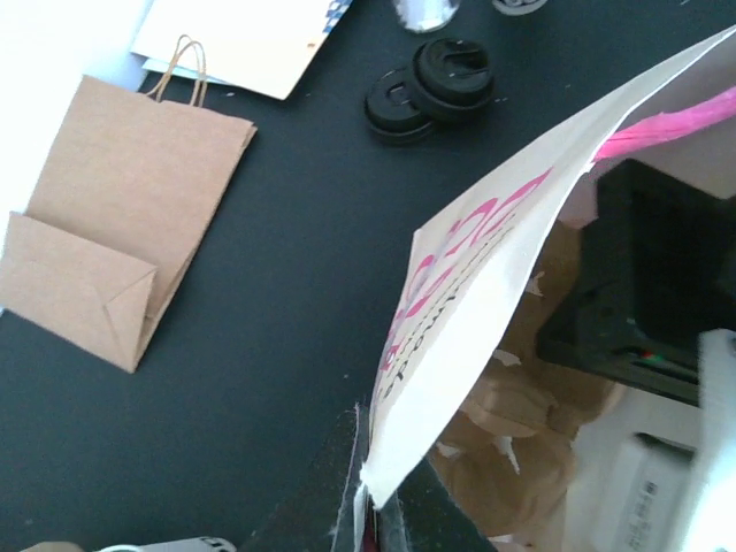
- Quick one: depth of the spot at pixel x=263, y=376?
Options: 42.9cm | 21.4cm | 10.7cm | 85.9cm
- 42.9cm
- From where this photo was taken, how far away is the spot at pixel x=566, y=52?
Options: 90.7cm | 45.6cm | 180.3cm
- 45.6cm
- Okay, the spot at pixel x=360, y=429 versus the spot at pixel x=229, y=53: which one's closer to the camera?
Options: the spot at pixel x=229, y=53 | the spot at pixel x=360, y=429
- the spot at pixel x=360, y=429
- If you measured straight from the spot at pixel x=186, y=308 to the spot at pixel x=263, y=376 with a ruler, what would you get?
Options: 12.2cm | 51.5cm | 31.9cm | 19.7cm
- 12.2cm
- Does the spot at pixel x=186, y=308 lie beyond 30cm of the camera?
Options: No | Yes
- Yes
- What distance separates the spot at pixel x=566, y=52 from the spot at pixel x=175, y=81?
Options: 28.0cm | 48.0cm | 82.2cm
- 48.0cm
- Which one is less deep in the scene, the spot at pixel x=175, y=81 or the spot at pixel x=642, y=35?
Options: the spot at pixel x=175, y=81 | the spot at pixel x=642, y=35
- the spot at pixel x=642, y=35
